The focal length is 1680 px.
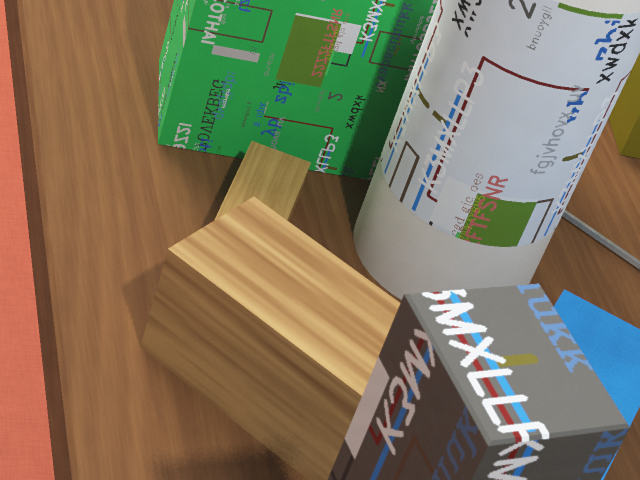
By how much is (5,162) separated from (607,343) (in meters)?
1.441

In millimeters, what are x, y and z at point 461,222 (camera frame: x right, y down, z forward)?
(54, -7, 638)

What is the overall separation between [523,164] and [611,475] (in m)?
0.121

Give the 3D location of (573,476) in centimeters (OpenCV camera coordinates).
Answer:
(5.8, 5.5, 38.7)

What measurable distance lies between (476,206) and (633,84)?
0.611 feet

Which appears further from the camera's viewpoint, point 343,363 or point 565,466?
point 343,363

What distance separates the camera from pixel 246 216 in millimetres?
604

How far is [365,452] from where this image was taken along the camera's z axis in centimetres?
41.7

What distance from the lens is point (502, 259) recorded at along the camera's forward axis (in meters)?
0.651

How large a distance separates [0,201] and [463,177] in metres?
1.366

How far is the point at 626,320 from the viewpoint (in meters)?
0.698

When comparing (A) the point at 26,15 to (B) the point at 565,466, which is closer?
(B) the point at 565,466

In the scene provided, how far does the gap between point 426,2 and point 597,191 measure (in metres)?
0.149

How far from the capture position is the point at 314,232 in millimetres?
686

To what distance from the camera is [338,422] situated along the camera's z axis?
0.563 m

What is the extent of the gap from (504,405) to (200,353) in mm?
233

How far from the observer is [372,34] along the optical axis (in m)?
0.671

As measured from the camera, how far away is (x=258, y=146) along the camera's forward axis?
0.689 metres

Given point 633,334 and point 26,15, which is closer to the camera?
point 633,334

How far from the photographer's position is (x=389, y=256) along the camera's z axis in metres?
0.664

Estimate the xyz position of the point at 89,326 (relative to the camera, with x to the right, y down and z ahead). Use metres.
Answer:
(-0.084, 0.032, 0.612)

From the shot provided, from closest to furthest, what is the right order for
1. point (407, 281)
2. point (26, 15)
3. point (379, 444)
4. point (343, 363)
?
point (379, 444) → point (343, 363) → point (407, 281) → point (26, 15)

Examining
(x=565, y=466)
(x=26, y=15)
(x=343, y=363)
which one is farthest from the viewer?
(x=26, y=15)
